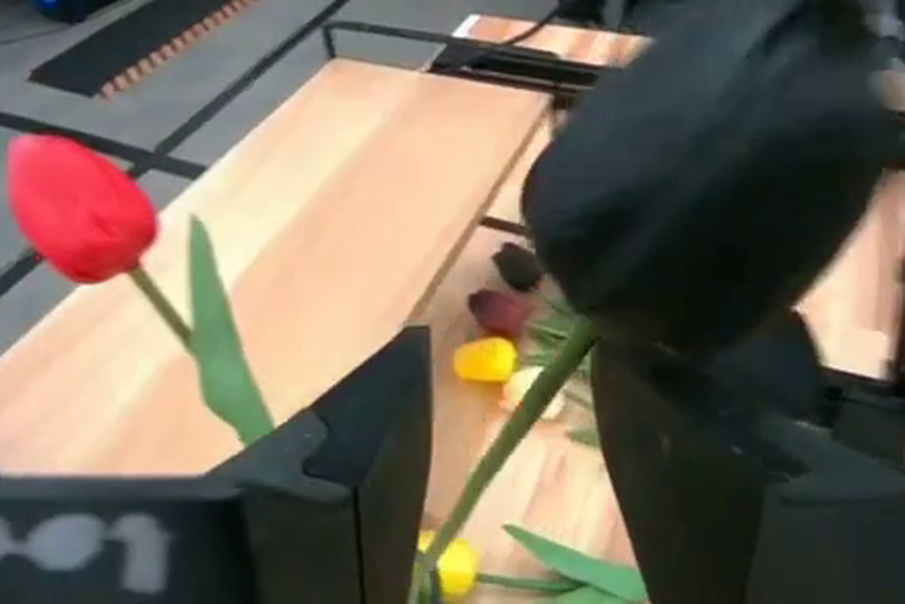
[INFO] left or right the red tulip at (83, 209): left
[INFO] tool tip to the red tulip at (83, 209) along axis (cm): 9.3
